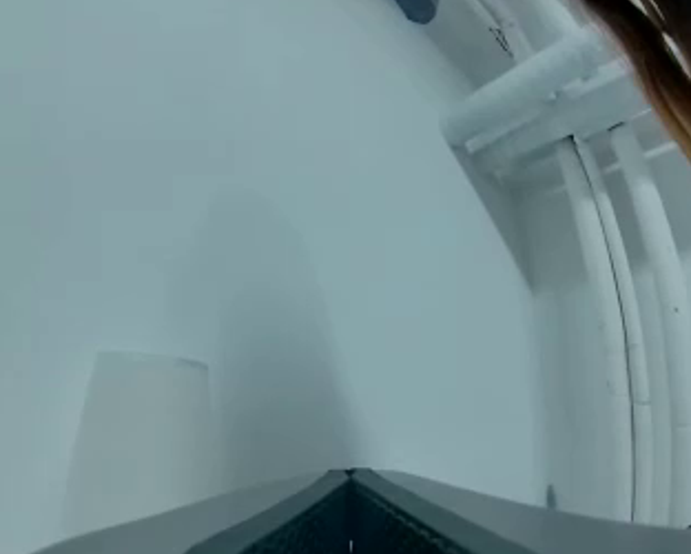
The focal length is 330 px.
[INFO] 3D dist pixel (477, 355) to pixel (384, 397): 378 millimeters
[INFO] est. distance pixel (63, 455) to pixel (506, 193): 1557 millimeters
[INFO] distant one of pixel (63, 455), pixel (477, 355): pixel (477, 355)
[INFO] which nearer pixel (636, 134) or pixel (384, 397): pixel (384, 397)
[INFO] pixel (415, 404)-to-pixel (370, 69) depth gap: 266 millimeters
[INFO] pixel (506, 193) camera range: 1331 millimeters
